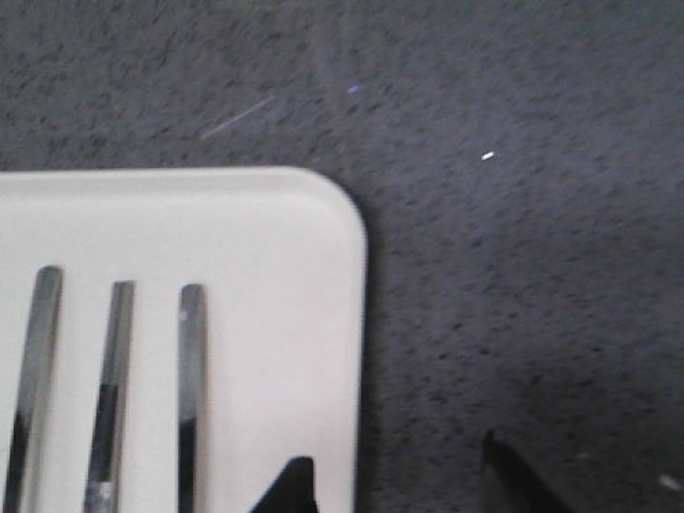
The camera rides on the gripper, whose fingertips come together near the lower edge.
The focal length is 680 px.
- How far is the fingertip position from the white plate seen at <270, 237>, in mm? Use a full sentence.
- The gap between the jaw tips and the white plate seen at <270, 237> is about 172 millimetres.
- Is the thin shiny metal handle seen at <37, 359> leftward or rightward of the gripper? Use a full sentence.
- With the gripper as reference, the thin shiny metal handle seen at <37, 359> sits to the left.
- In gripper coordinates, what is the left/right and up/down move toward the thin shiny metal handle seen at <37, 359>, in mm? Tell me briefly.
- Shift 138 millimetres left and 37 millimetres down.
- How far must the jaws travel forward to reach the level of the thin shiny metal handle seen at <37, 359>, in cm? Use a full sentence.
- Counting only the direction the gripper points, the thin shiny metal handle seen at <37, 359> is ahead of the jaw tips by 14.2 centimetres.
